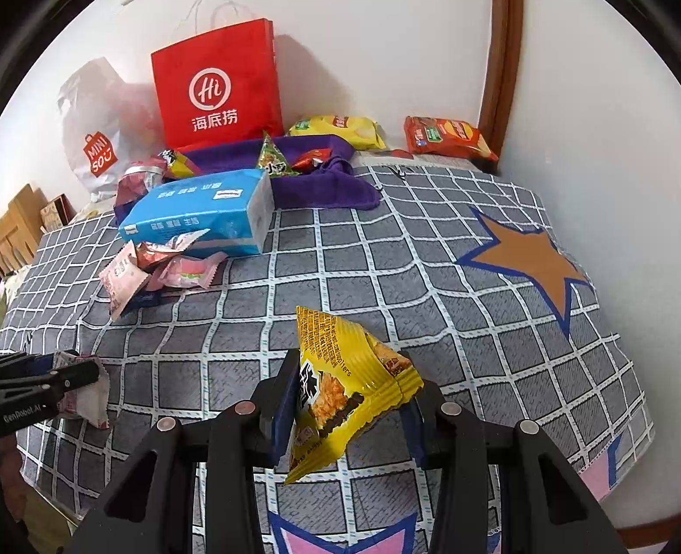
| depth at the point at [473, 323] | 18.0 cm |
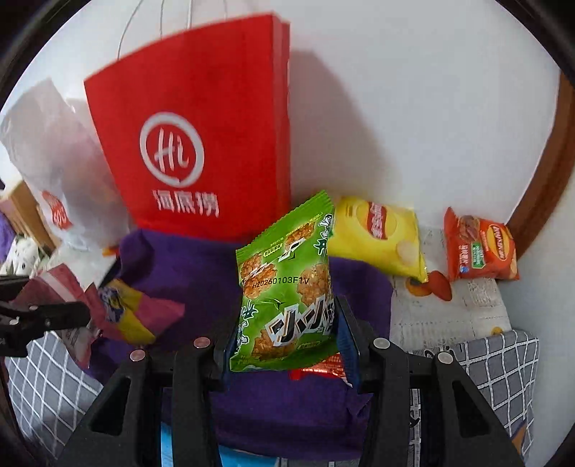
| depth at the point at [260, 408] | 16.0 cm |
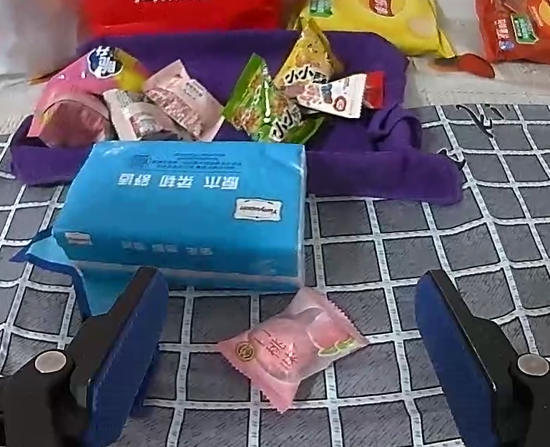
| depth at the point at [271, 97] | 33.1 cm |
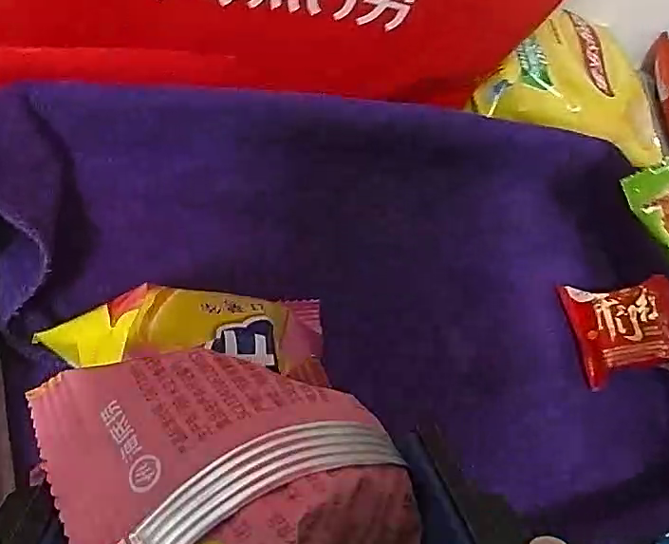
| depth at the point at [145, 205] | 22.0 cm |
